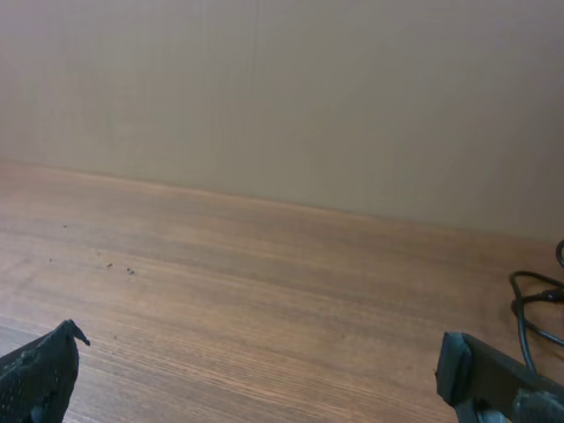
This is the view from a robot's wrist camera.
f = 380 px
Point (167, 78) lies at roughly 0.616 m from the camera.
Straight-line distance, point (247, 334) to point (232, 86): 0.395 m.
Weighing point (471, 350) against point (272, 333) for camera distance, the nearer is point (471, 350).
